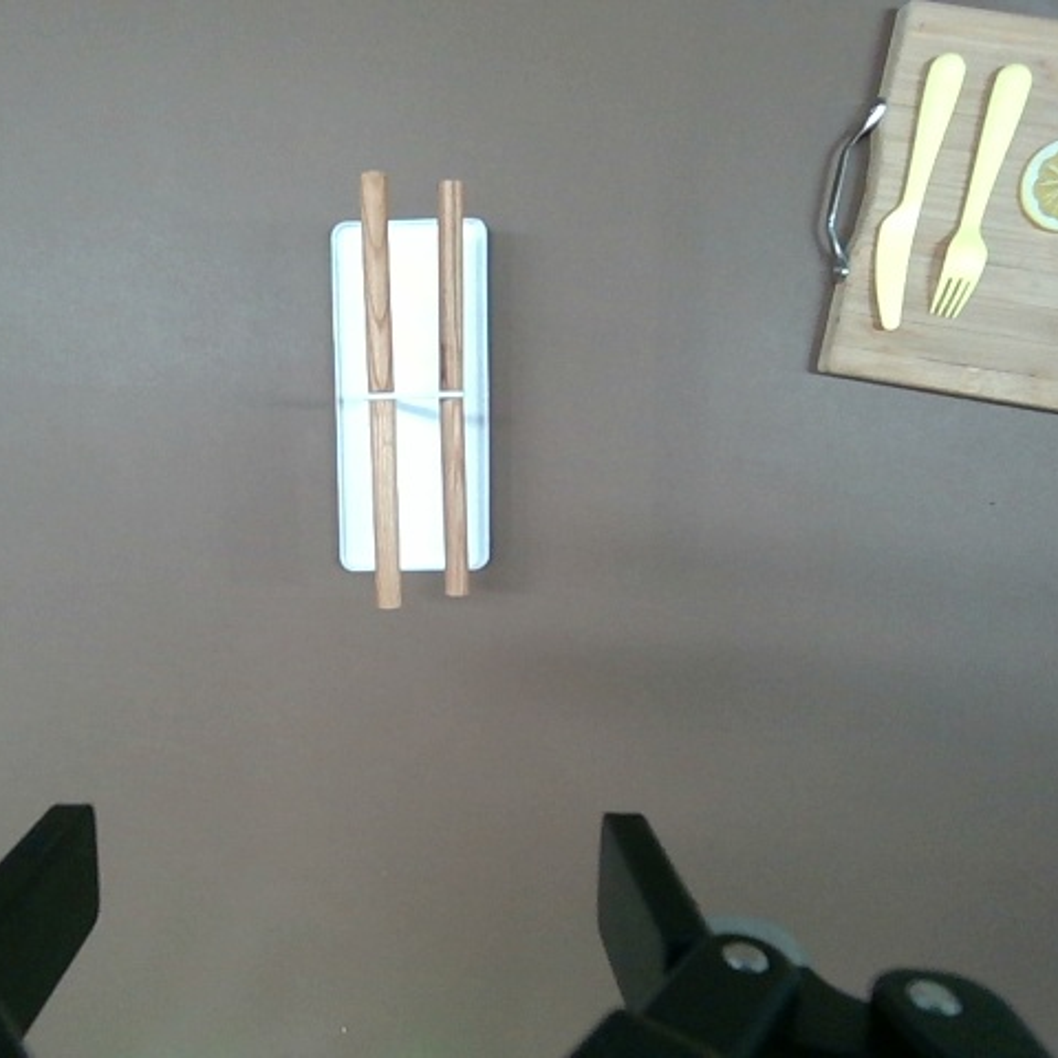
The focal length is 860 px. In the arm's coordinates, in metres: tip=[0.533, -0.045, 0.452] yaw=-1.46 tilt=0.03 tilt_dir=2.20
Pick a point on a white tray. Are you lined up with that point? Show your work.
White tray: at (419, 395)
Spot straight below the gripper: (400, 587)
Offset right in the picture ≈ 0.012 m
Offset up in the picture ≈ 0.111 m
Picture right, in the arm's axes = (cos(yaw), sin(yaw)) = (cos(-1.46), sin(-1.46)) = (0.111, -0.994)
Picture up, in the arm's axes = (-sin(yaw), cos(yaw)) = (0.994, 0.111)
Move = offset right · picture right + offset up · picture up = 0.012 · (0.111, -0.994) + 0.111 · (0.994, 0.111) = (0.112, 0.000) m
New position = tip + move = (0.533, -0.045) + (0.112, 0.000) = (0.645, -0.045) m
Distance to move = √(0.112² + 0.000²) = 0.112 m
Lined up (within 0.02 m)? 0.112 ≥ 0.02, so no
